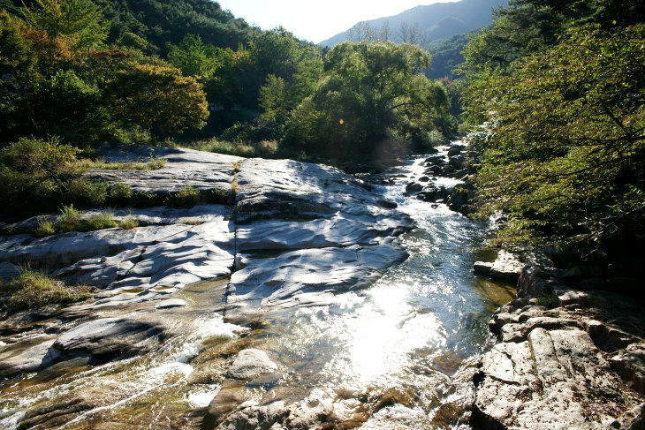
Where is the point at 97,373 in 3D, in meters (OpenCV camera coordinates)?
(-3.76, 2.66, 5.80)

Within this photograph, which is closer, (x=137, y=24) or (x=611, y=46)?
(x=611, y=46)

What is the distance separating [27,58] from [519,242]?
2842 centimetres

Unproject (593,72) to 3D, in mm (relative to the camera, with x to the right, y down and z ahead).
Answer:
(4147, -2178, 5320)

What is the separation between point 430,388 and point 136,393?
4.62 metres

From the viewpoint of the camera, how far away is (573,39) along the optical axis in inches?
244

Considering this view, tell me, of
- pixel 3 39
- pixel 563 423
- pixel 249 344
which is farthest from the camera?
pixel 3 39

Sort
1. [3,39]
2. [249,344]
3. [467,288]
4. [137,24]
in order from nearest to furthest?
1. [249,344]
2. [467,288]
3. [3,39]
4. [137,24]

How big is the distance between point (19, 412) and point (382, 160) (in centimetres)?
2814

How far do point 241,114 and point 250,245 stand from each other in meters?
45.9

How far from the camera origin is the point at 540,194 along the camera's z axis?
6652 mm

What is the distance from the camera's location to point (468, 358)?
6504mm

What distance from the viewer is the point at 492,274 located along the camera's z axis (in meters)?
10.2

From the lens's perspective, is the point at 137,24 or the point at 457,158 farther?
the point at 137,24

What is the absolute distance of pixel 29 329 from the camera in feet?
23.8

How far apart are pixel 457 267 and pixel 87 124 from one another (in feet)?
67.4

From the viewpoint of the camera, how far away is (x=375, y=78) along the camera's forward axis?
31.4 meters

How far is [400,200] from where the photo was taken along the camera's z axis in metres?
19.5

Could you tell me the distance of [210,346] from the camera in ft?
21.8

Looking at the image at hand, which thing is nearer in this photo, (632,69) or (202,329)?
(632,69)

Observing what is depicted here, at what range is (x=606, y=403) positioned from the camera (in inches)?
165

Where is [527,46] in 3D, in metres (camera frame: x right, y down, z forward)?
(15.30, -12.57, 25.88)

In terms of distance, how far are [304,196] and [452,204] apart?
7.96m
